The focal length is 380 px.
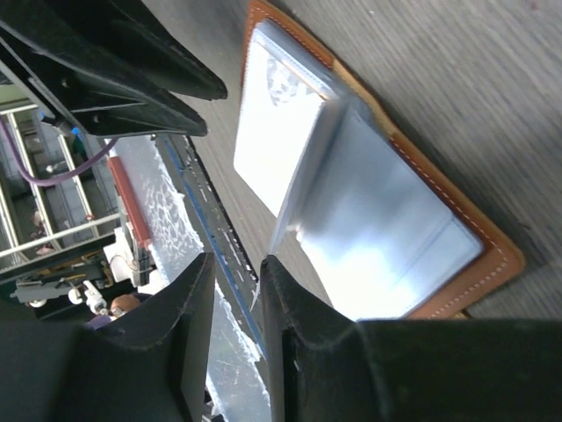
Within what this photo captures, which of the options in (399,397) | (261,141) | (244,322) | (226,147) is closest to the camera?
(399,397)

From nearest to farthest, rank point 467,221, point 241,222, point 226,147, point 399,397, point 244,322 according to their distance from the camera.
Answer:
point 399,397
point 467,221
point 226,147
point 241,222
point 244,322

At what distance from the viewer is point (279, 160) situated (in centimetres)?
19.6

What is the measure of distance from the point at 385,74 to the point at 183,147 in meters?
0.276

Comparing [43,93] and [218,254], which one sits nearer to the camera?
[43,93]

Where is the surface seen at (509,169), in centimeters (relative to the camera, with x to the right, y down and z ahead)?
(6.5, -1.2, 11.6)

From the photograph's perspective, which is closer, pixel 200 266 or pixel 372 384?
pixel 372 384

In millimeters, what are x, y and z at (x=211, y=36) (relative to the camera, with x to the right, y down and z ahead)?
(-47, -115, 248)

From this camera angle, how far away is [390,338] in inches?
1.36

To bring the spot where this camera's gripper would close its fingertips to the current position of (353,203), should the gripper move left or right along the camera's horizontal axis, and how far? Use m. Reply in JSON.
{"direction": "right", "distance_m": 0.048}

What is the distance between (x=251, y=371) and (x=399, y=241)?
33.9cm

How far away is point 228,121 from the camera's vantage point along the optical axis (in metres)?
0.269

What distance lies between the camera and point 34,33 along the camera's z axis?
0.536 feet

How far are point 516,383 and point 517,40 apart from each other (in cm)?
10.0

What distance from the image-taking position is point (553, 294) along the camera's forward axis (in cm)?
11.7

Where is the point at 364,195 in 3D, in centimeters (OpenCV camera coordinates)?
(3.3, -0.6, 15.4)

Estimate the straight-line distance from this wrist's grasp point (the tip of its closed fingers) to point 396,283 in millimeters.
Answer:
64

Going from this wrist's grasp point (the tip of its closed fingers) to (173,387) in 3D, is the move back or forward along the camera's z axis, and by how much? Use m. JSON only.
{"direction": "back", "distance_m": 0.085}

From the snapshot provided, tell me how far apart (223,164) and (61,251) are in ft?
13.024

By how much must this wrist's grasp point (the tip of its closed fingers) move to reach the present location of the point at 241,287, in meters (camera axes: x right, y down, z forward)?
(-0.020, 0.055, 0.218)

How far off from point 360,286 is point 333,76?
92 mm

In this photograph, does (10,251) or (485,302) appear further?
(10,251)

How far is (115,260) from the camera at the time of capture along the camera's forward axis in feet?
3.407

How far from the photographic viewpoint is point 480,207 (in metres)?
0.127

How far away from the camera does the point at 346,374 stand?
0.137 feet

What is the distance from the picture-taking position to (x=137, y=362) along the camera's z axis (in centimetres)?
4.4
